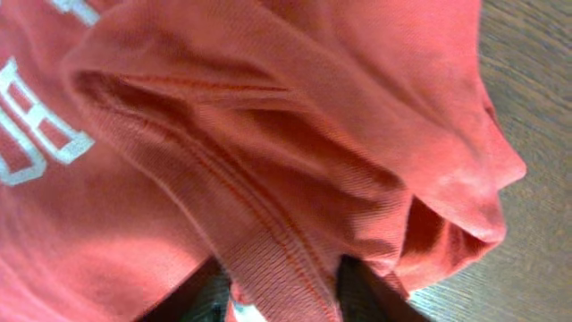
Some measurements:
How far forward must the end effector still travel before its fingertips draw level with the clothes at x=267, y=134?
0.011 meters
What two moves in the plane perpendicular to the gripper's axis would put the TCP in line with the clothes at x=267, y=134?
left 0.005 meters and up 0.042 meters
